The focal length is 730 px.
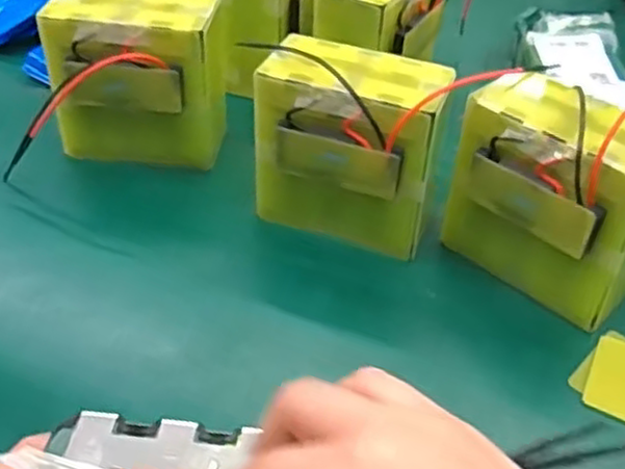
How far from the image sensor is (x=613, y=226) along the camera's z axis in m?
0.492

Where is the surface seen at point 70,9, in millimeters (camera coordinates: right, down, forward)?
(-203, -189, 613)

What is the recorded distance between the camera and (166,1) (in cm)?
63.3

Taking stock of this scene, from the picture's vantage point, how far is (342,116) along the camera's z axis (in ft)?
1.762

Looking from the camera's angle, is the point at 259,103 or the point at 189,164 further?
the point at 189,164

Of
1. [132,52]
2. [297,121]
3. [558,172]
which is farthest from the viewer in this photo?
[132,52]

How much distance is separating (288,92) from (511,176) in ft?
0.569

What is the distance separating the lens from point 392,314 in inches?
22.22

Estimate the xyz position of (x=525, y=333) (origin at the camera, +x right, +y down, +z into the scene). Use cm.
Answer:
(16.1, 7.4, 55.5)

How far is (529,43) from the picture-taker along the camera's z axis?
2.686ft

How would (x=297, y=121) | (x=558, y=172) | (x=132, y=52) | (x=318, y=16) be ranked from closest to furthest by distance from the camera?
1. (x=558, y=172)
2. (x=297, y=121)
3. (x=132, y=52)
4. (x=318, y=16)

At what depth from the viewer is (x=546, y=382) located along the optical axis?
522mm

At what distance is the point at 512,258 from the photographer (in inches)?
22.14

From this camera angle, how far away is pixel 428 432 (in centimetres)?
20.5

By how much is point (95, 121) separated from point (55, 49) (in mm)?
73

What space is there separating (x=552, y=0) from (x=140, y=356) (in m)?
0.850

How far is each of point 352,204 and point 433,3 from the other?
261 millimetres

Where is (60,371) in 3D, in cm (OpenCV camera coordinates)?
(-17.4, 9.4, 51.9)

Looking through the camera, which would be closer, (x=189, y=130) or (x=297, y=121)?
(x=297, y=121)

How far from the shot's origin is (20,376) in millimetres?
514

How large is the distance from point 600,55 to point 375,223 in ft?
1.225

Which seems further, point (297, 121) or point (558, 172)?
point (297, 121)

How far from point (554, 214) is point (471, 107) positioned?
3.96 inches
